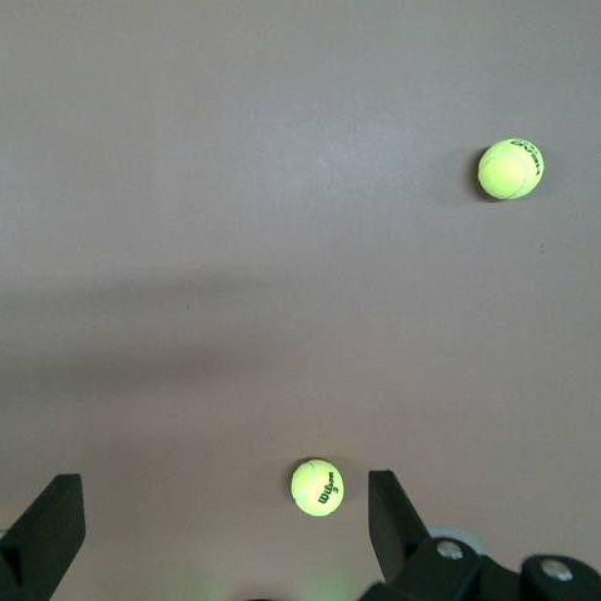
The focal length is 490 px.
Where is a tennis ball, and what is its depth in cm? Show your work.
Pixel: (512, 165)
Edge pixels: (511, 139), (511, 198)
Apparent size = 198 - 139 = 59 px
Actual size ≈ 6.4 cm
Depth = focal length · actual size / apparent size = 490 · 6.4 / 59 = 53.2 cm
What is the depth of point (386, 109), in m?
0.572
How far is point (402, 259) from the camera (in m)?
0.605
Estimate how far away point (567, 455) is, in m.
0.648
